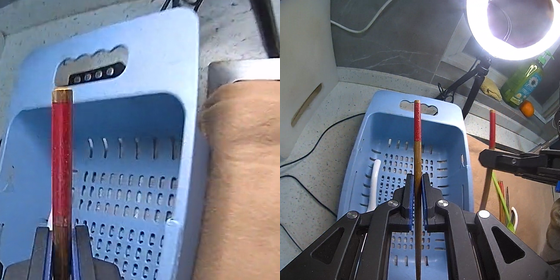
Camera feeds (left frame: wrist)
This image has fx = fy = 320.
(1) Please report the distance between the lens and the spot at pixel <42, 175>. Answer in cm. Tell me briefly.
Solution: 30.0 cm from the camera.
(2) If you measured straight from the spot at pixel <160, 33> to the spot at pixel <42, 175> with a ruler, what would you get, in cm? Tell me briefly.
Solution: Roughly 17.7 cm.
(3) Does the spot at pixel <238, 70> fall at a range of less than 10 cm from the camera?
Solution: No
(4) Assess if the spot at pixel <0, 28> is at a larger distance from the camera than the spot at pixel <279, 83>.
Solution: Yes
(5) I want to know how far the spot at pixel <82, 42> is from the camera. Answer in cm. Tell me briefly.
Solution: The camera is 25.4 cm from the spot at pixel <82, 42>.
